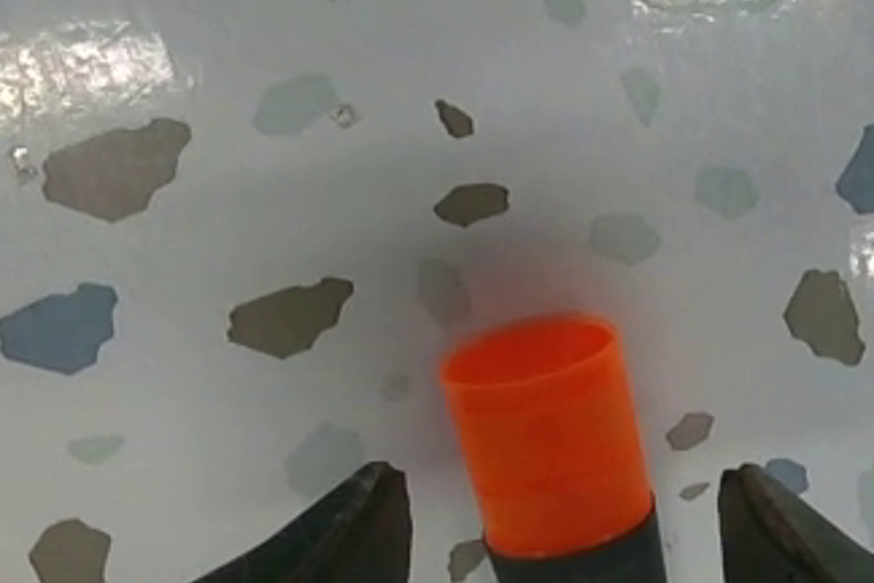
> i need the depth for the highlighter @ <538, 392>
Approximately 0.148 meters.
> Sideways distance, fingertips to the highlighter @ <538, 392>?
Left: 0.003 meters.
